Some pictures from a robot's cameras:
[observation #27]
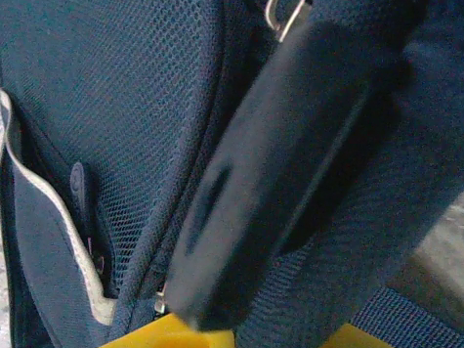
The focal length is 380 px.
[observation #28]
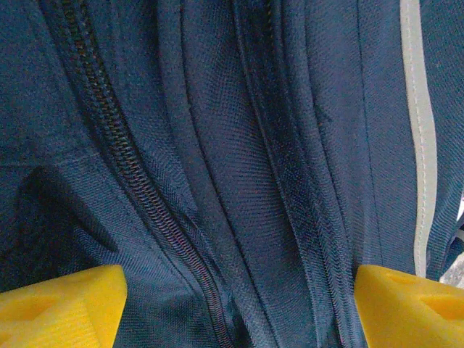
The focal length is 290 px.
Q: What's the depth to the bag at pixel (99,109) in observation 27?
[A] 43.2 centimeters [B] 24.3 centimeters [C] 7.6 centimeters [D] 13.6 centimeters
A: D
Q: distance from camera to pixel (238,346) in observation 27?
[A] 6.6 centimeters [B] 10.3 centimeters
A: A
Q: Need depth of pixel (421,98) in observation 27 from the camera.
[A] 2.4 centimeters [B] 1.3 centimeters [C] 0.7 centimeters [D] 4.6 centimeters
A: D
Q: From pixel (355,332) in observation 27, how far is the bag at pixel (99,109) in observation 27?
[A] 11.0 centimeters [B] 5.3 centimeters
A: A
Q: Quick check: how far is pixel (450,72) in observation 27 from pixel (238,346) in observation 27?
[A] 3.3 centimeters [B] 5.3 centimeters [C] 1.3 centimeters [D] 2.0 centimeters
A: B
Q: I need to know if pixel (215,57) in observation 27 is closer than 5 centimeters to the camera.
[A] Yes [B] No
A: B
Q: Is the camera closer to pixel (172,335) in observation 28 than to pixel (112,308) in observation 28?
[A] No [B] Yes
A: A
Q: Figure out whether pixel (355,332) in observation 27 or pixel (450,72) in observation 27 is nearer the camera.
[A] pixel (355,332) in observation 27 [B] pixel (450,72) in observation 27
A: B
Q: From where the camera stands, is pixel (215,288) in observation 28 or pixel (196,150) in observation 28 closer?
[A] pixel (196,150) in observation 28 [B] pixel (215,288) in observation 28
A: A
